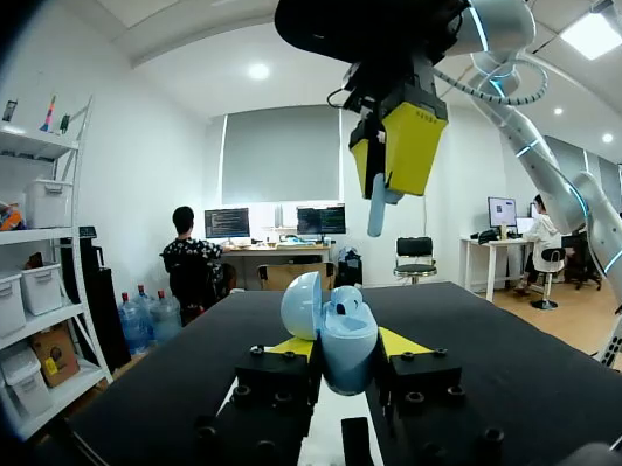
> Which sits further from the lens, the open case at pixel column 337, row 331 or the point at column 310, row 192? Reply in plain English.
Between the open case at pixel column 337, row 331 and the point at column 310, row 192, the one that lies farther from the camera is the point at column 310, row 192.
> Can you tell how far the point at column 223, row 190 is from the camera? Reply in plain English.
The point at column 223, row 190 sits 3.02 m from the camera.
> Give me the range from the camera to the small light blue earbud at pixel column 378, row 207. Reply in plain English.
In camera coordinates, the small light blue earbud at pixel column 378, row 207 has a depth of 0.11 m.
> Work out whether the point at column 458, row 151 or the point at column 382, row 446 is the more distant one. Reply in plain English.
Of the point at column 458, row 151 and the point at column 382, row 446, the one with the larger depth is the point at column 458, row 151.
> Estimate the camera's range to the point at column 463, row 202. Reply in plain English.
The depth of the point at column 463, row 202 is 2.49 m.
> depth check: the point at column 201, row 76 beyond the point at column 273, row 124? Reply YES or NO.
NO
